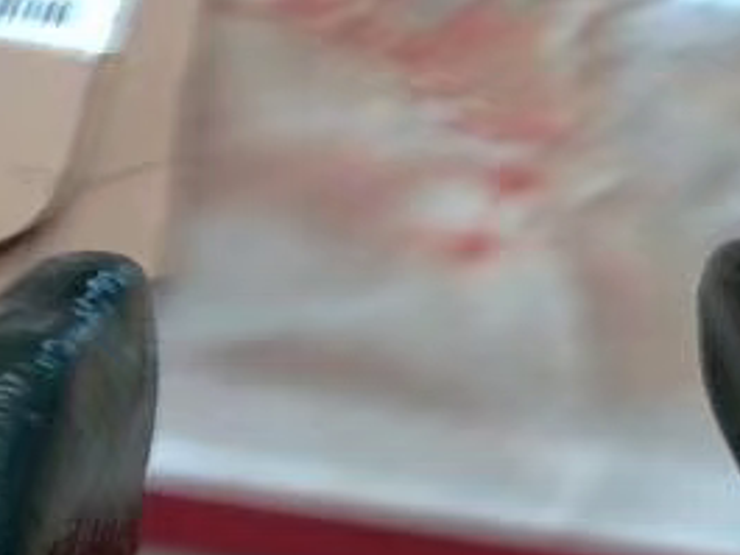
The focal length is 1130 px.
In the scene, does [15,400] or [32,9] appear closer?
[15,400]

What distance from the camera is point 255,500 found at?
0.16m

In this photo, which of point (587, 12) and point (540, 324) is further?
point (587, 12)

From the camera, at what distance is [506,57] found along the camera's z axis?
0.27m

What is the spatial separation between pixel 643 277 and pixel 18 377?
0.15 metres

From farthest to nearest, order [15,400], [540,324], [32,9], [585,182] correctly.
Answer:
[32,9] > [585,182] > [540,324] > [15,400]

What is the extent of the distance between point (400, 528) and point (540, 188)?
0.294 ft

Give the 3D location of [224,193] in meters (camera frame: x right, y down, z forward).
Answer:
(-0.029, -0.016, 0.226)

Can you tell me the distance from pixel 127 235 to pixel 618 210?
0.09 m

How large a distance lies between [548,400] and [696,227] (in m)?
0.06

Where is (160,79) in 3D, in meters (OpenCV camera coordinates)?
(-0.048, -0.044, 0.257)

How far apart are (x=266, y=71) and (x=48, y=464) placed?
0.693ft

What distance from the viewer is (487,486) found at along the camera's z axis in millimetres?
157

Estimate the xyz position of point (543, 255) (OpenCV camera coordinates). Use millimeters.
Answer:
(31, -3, 205)

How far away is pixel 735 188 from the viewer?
0.22 meters

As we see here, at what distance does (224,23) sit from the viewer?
0.28 metres

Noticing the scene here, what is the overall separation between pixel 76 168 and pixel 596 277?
0.10m

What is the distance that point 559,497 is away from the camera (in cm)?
15.5

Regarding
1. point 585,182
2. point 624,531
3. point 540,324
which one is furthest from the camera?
point 585,182

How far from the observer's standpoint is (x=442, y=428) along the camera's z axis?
0.547 ft

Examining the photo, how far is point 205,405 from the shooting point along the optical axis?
17.4 centimetres

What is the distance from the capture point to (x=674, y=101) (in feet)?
0.81

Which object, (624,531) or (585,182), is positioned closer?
(624,531)
